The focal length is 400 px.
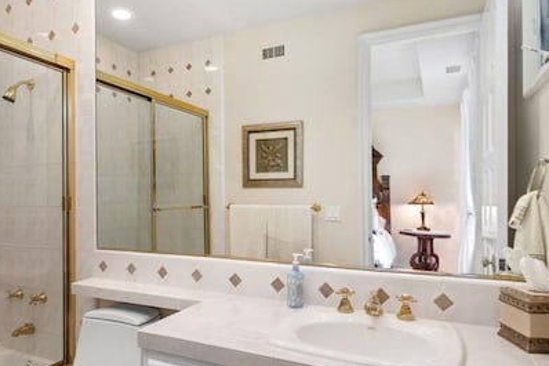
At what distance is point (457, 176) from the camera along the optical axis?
135 cm

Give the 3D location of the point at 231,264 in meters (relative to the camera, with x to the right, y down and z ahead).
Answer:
(-0.18, 0.33, 1.59)

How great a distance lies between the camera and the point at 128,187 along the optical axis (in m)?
1.87

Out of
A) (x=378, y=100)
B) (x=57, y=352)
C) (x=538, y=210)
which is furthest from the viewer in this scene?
(x=57, y=352)

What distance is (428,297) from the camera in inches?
52.2

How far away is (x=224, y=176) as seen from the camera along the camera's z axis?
5.44ft

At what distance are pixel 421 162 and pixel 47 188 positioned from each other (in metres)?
1.69

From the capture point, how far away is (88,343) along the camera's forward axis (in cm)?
158

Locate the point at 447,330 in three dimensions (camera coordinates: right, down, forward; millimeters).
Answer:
(489, 424, 1188)

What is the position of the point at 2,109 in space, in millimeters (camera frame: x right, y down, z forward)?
(-1382, -370, 1901)

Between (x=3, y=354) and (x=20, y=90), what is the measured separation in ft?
4.28

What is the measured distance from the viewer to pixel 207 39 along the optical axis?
169 centimetres

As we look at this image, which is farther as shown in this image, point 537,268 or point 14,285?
point 14,285

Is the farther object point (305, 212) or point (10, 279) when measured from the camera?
point (10, 279)

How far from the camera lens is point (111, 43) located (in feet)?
6.13

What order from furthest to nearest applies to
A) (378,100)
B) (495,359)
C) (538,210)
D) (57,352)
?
(57,352) → (378,100) → (538,210) → (495,359)

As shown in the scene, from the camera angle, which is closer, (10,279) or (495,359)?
(495,359)

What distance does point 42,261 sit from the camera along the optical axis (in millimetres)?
1883

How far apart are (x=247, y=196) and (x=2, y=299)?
1.44m

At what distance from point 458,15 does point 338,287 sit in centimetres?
97

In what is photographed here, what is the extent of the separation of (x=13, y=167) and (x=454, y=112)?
79.2 inches

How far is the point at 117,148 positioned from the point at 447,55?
144 centimetres

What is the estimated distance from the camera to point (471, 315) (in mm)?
1283
